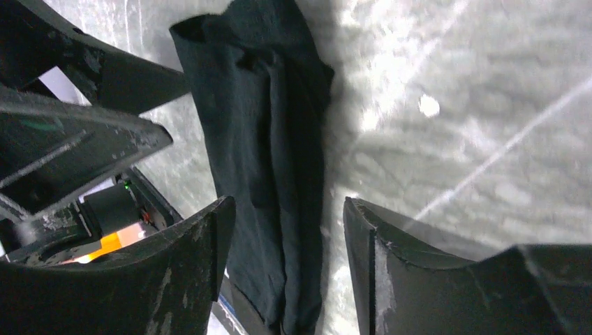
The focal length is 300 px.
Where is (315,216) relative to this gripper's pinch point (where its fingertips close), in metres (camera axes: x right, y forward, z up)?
(0.014, 0.018, -0.009)

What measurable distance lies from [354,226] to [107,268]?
80mm

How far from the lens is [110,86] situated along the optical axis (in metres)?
0.21

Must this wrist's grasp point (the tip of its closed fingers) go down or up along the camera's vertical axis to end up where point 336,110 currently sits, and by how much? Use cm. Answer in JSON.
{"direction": "up", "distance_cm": 4.4}

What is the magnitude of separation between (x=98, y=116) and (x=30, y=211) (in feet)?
0.20

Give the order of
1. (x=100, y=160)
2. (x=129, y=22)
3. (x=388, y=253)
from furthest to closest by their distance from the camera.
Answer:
(x=129, y=22), (x=100, y=160), (x=388, y=253)

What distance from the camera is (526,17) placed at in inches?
3.20

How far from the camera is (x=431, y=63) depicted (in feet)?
0.34

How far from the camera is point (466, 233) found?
0.375 feet

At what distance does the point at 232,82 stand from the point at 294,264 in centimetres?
10.5

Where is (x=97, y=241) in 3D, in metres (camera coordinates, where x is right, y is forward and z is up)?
(-0.260, 0.383, -0.097)

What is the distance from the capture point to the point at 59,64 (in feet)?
0.66

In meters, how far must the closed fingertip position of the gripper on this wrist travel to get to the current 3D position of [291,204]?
0.004

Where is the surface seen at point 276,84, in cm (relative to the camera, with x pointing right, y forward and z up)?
(-1.0, 12.0, 3.2)

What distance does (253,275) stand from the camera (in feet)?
0.70

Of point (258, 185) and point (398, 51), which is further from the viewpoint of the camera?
point (258, 185)

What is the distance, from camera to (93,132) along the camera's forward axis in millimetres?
149

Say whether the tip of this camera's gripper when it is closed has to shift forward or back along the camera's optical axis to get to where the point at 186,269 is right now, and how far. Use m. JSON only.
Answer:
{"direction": "back", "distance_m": 0.062}

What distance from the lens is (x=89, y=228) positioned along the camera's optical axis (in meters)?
0.38

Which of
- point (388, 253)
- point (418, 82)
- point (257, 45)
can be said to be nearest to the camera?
point (388, 253)

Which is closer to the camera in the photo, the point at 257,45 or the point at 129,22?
the point at 257,45

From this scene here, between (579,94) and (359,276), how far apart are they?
8.4cm

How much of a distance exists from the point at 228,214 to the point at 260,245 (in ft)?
0.18

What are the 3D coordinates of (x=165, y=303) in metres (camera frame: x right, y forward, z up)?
(-0.033, 0.074, -0.034)

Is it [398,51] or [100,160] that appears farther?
[100,160]

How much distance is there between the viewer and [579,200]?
8.7 cm

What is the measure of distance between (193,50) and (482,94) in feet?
0.43
